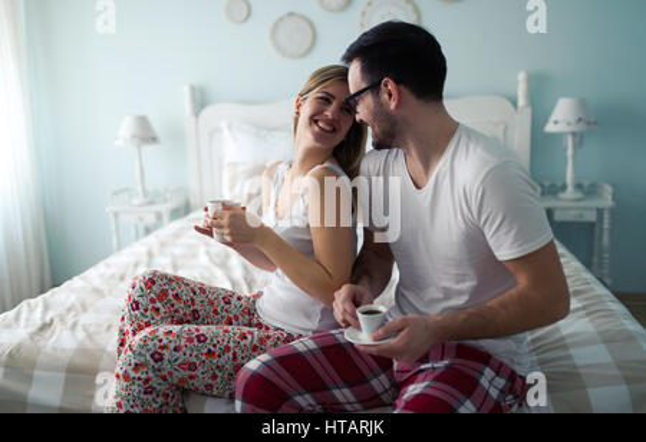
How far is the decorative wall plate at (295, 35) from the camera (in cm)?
316.0
